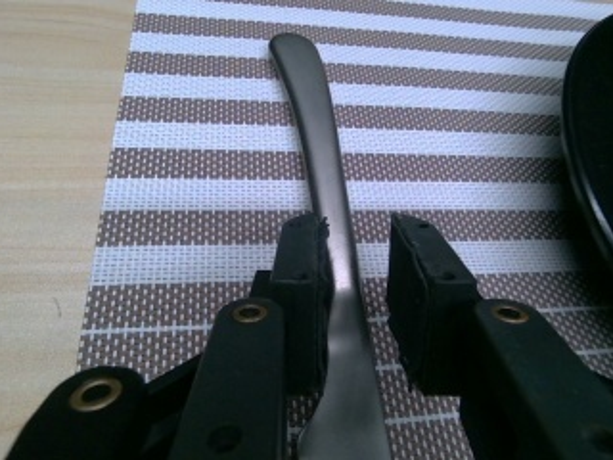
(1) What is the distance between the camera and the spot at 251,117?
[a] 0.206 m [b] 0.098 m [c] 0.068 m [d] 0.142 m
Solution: d
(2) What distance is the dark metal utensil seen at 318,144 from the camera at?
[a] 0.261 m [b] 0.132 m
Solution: b
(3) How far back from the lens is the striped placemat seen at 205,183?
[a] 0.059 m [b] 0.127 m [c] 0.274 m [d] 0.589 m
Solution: b
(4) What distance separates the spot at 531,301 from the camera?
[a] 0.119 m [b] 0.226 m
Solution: a
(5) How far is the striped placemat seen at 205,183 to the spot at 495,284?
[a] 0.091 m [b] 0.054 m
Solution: a
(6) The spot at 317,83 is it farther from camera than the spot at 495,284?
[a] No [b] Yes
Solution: b
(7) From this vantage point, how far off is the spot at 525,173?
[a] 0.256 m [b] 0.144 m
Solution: b
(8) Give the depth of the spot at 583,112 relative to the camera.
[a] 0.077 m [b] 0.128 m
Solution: b
